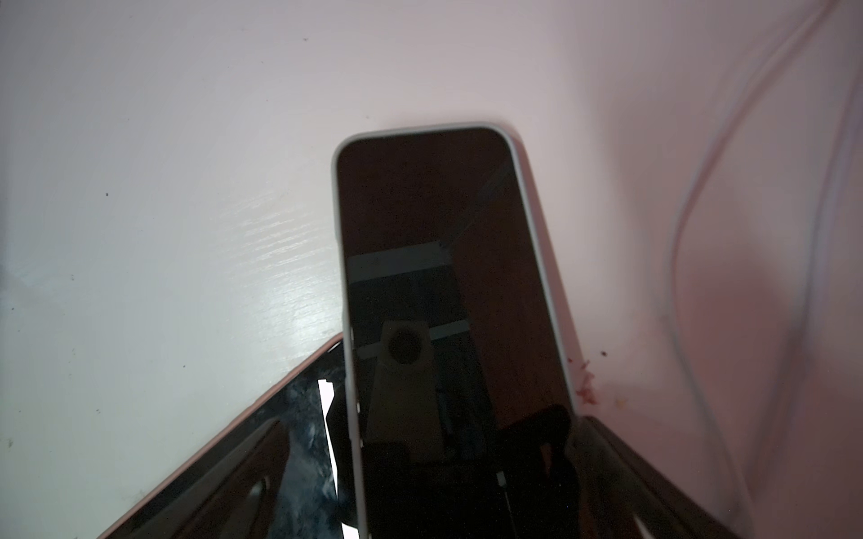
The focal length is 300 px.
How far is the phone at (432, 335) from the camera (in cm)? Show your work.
Real size ~ 8.3 cm
Edges: (344, 341), (558, 327)
Size in the image = sqrt((558 - 344)**2 + (341 - 327)**2) = 214 px
Depth = focal length * real size / size in the image = 300 * 8.3 / 214 = 11.6 cm
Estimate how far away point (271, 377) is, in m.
0.133
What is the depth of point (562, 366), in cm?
11.3
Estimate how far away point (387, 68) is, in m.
0.150
